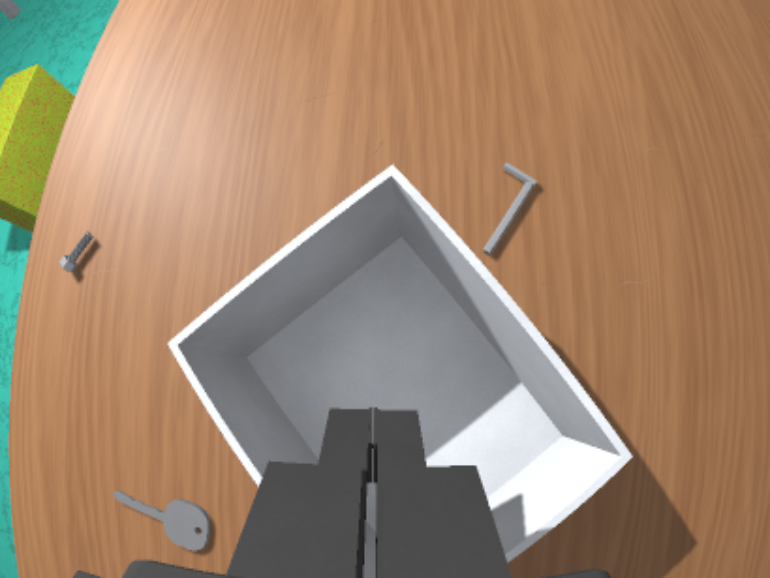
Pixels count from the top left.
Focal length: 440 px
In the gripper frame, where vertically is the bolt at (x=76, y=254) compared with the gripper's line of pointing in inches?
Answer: 1.5 inches up
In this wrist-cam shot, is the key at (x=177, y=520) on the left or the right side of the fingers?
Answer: left
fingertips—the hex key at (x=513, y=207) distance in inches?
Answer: roughly 4.8 inches
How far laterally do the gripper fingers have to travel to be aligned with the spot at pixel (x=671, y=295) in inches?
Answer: 5.6 inches right
